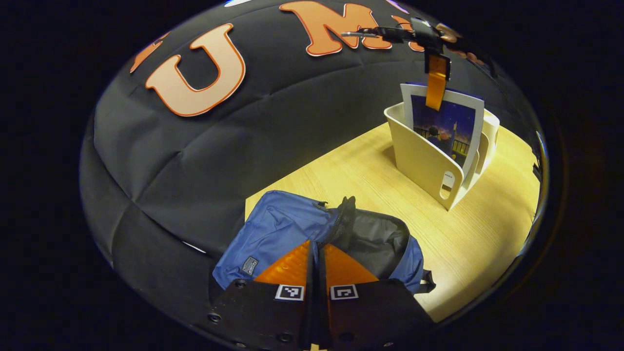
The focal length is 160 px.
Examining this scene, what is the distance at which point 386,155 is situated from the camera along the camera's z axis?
47.3cm

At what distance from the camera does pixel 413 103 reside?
23.0cm

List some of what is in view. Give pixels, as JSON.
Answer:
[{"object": "thin pale rod", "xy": [358, 34]}]

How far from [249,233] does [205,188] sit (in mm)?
320

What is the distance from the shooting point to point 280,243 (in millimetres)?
279

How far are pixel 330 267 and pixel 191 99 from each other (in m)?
0.53

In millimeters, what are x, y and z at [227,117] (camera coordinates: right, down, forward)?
(-249, -213, 388)

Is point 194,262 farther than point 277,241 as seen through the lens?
Yes

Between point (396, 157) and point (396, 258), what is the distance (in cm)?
30.0

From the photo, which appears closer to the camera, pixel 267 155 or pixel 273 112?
pixel 273 112

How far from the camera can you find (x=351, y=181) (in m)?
0.46

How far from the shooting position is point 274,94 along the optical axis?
0.39m

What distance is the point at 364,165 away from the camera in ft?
1.60

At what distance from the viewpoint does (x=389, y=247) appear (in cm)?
24.2

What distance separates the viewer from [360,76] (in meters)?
0.41

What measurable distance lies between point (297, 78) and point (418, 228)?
541 millimetres

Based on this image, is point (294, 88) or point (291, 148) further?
point (291, 148)

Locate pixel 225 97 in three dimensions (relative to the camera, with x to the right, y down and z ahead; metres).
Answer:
(-0.244, -0.267, 0.340)
